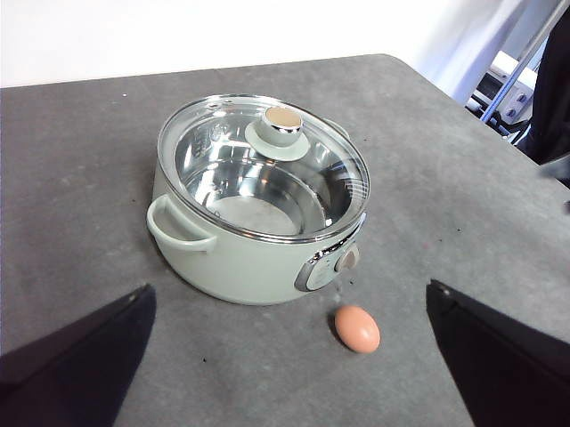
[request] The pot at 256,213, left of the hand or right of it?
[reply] My answer: left.
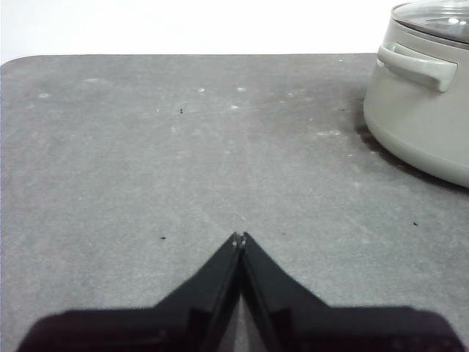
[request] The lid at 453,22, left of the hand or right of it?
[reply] My answer: right.
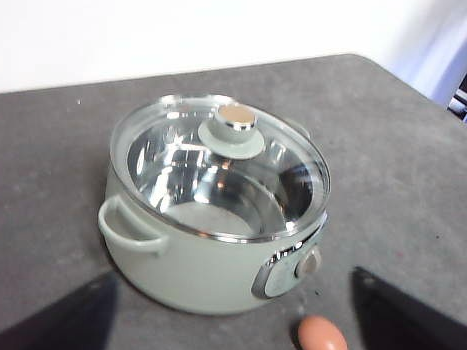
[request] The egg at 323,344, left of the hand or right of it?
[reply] My answer: right.
